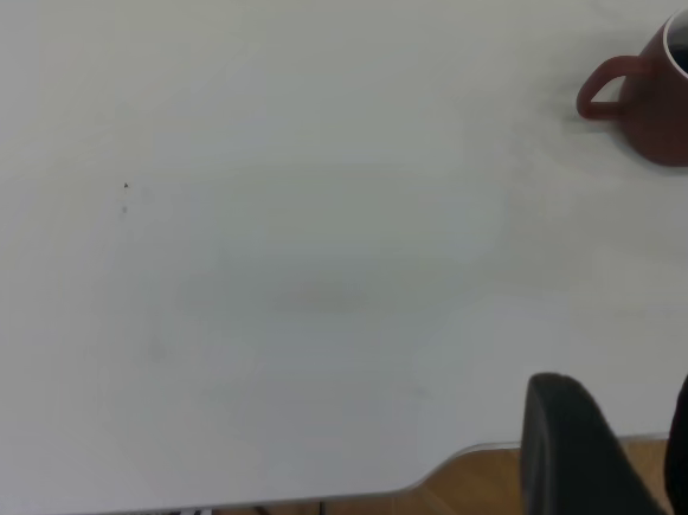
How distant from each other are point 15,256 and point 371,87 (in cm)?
29.7

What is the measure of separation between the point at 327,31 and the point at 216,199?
0.181 metres

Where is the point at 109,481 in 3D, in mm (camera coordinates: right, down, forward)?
(-146, 140, 457)

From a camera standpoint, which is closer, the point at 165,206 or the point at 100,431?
the point at 100,431

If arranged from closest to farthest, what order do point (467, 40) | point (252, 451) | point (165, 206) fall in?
point (252, 451) → point (165, 206) → point (467, 40)

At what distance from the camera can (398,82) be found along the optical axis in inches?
23.08

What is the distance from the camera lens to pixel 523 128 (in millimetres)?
564

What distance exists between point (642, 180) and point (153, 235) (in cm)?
36.3

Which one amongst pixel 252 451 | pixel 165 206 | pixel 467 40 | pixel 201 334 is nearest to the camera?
pixel 252 451

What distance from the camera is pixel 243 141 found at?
1.853 ft

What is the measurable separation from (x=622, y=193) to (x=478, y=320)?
150 millimetres

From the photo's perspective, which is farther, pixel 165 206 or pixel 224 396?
pixel 165 206

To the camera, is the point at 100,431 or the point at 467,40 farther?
the point at 467,40

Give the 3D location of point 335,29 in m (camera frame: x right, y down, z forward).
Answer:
(-0.007, -0.192, 0.612)

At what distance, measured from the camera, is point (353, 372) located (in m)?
0.484

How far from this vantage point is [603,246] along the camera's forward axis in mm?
519

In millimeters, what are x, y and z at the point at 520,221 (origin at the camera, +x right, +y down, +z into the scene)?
(129, -26, 529)

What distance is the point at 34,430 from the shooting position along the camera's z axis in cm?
47.2

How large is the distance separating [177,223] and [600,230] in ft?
1.011

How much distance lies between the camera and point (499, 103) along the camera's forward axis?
1.888ft

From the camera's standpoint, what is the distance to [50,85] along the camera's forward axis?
59.1cm

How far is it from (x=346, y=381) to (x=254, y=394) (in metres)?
0.061

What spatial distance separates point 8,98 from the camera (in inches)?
23.08
